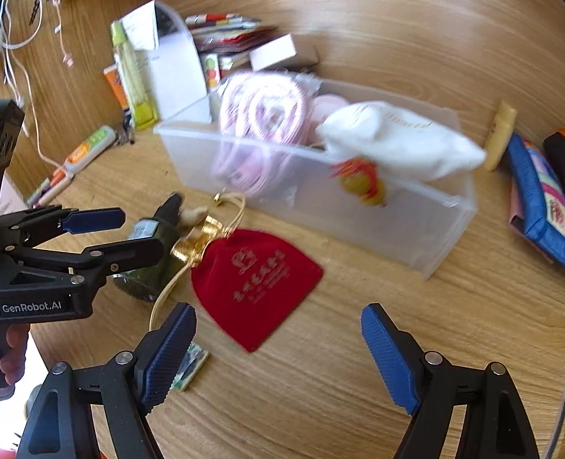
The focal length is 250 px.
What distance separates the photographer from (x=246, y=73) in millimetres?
191

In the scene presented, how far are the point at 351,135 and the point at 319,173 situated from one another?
0.126 feet

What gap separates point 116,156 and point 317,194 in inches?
13.58

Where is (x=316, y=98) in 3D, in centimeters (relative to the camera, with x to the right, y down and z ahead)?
(3.6, -13.9, 23.7)

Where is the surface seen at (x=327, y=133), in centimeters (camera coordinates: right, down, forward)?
(2.3, -4.9, 11.9)

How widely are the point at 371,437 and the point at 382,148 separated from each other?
0.528 ft

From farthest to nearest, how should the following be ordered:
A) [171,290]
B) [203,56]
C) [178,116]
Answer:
[203,56] → [178,116] → [171,290]

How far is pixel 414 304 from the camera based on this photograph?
0.503 feet

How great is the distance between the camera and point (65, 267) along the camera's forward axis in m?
0.091

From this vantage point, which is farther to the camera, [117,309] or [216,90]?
[216,90]

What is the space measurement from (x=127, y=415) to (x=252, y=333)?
107 mm

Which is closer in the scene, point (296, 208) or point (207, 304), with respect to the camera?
point (207, 304)

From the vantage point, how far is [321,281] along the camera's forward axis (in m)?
0.172

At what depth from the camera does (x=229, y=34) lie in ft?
0.817

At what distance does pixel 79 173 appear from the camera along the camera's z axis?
31.1cm

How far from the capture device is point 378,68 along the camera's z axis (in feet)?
0.935

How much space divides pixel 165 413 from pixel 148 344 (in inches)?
3.50

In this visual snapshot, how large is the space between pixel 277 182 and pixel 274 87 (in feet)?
0.281

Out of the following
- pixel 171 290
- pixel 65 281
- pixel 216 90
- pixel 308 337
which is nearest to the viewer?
pixel 65 281

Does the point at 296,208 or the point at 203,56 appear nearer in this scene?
the point at 296,208

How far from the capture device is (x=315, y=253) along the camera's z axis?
0.618ft

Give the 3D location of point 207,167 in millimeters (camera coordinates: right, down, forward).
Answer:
(-65, -54, 207)

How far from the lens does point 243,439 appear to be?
0.343 ft
